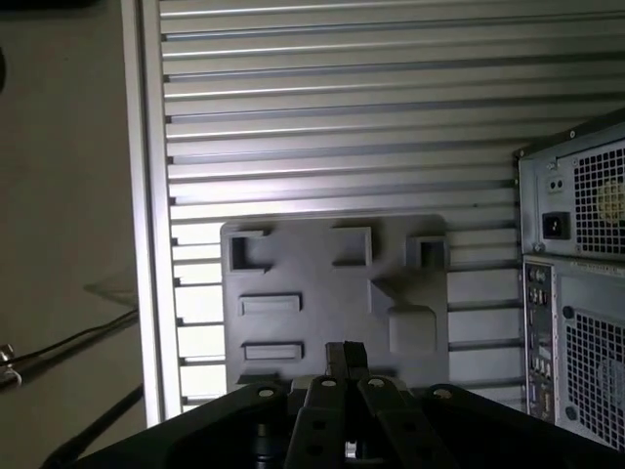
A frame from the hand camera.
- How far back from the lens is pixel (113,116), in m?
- 1.15 metres.
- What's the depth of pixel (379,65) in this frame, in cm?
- 37 centimetres.
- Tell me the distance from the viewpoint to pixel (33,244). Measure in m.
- 1.17 metres.
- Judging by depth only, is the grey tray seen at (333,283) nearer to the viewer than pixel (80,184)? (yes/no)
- Yes.
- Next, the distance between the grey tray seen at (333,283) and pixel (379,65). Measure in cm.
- 21 centimetres.
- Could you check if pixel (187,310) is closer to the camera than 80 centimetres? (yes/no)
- Yes.
